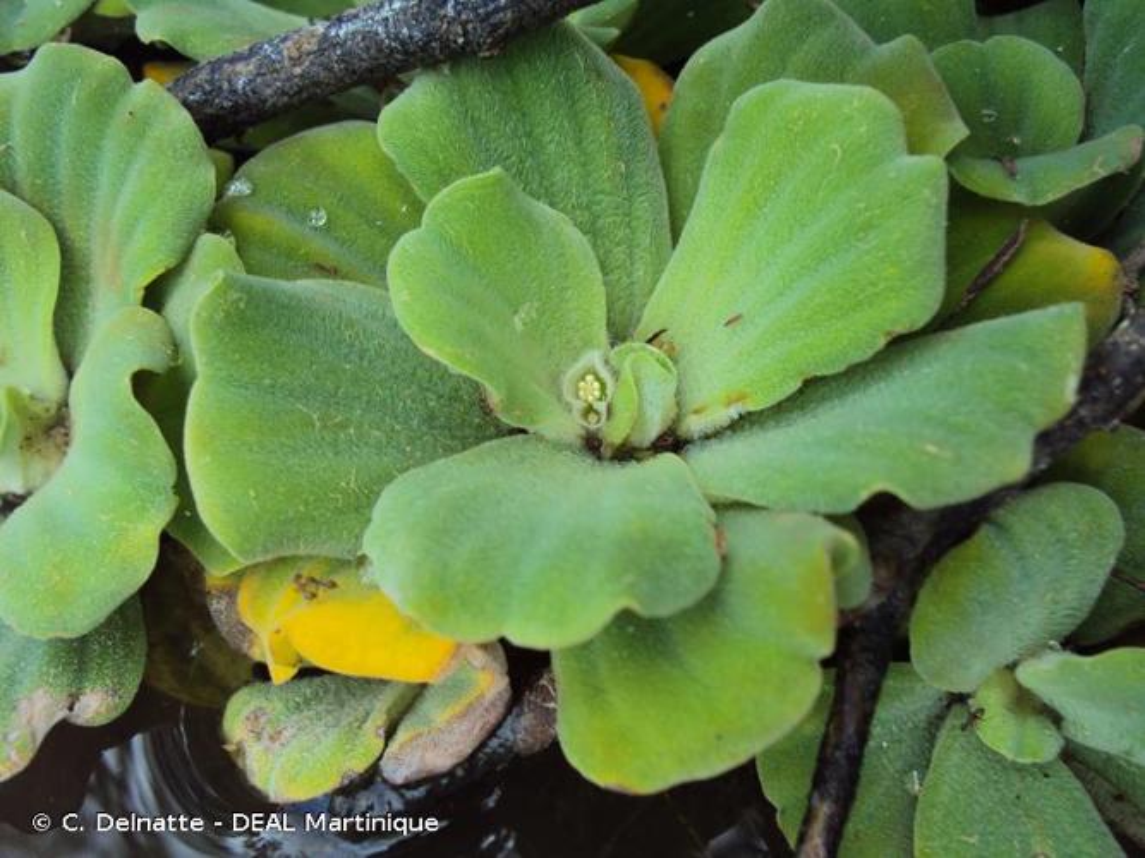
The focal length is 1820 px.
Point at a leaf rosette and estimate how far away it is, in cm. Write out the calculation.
Position in the image: (625, 378)
Opposite edges: (193, 467), (1078, 309)
Size in the image = sqrt((1078 - 193)**2 + (467 - 309)**2) = 899 px
Real size ~ 13.6 cm
Distance = focal length * real size / size in the image = 1820 * 13.6 / 899 = 27.5 cm
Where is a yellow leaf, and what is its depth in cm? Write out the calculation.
Position in the image: (335, 623)
Opposite edges: (239, 591), (448, 663)
Size in the image = sqrt((448 - 239)**2 + (663 - 591)**2) = 221 px
Real size ~ 3.5 cm
Distance = focal length * real size / size in the image = 1820 * 3.5 / 221 = 28.8 cm
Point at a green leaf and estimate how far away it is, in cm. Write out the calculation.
Position in the image: (905, 421)
Opposite edges: (702, 486), (1080, 362)
Size in the image = sqrt((1080 - 702)**2 + (486 - 362)**2) = 398 px
Real size ~ 5.5 cm
Distance = focal length * real size / size in the image = 1820 * 5.5 / 398 = 25.2 cm
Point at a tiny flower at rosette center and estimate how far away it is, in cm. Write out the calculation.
Position in the image: (589, 390)
Opposite edges: (589, 428), (591, 352)
Size in the image = sqrt((591 - 589)**2 + (428 - 352)**2) = 76 px
Real size ~ 1.2 cm
Distance = focal length * real size / size in the image = 1820 * 1.2 / 76 = 28.7 cm
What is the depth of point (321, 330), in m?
0.28
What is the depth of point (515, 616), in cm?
24.8
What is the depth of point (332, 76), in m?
0.33
